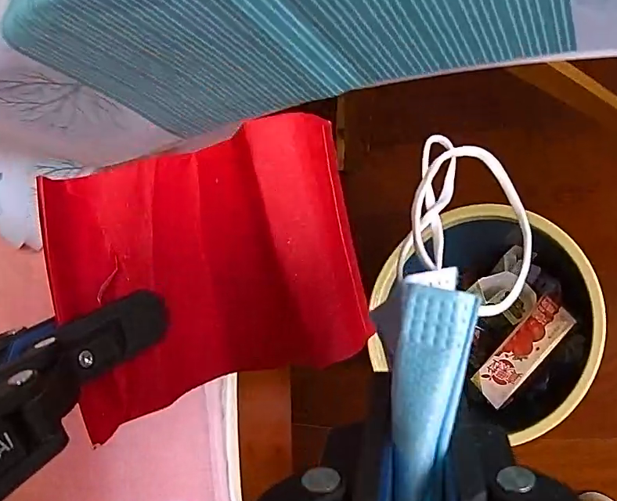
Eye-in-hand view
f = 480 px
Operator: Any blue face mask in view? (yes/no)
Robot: Yes.
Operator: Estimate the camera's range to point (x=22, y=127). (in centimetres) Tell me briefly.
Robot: Somewhere near 26.5 cm.
